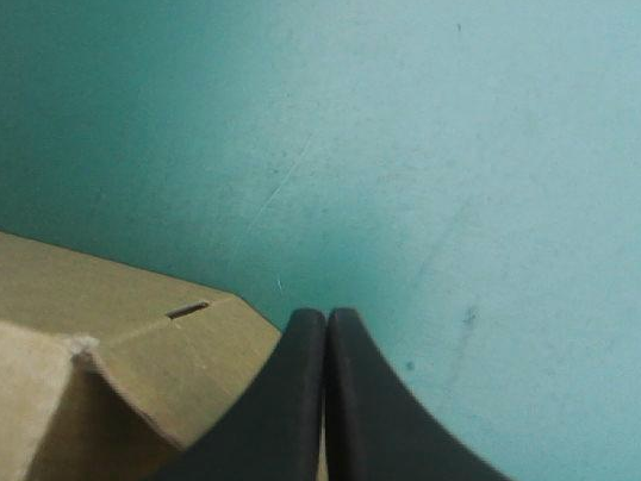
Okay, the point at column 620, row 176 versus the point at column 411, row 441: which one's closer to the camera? the point at column 411, row 441
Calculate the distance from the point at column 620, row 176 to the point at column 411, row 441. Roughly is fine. around 26 cm
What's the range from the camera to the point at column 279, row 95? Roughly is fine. around 29 cm
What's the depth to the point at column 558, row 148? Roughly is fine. around 29 cm
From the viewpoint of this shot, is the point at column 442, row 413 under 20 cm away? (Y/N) N
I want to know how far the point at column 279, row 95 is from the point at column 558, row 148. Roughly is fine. around 14 cm
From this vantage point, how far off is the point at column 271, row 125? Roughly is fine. around 29 cm
